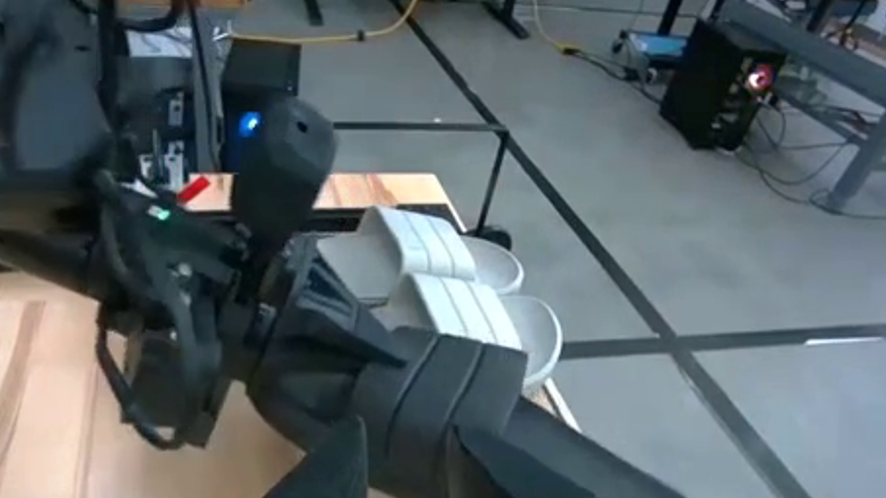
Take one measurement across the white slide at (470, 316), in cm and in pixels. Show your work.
Real span ≈ 13.4 cm
Endpoints: (400, 284), (556, 357)
Apparent span = sqrt((556 - 400)^2 + (357 - 284)^2) = 172 px
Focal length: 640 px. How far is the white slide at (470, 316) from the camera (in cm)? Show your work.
Distance from the camera = focal length * real span / apparent span = 640 * 13.4 / 172 = 49.9 cm
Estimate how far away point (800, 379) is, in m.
1.99
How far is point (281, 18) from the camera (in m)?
4.08
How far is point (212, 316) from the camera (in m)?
0.27
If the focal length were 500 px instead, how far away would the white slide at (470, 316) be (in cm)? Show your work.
Distance from the camera = focal length * real span / apparent span = 500 * 13.4 / 172 = 39.0 cm
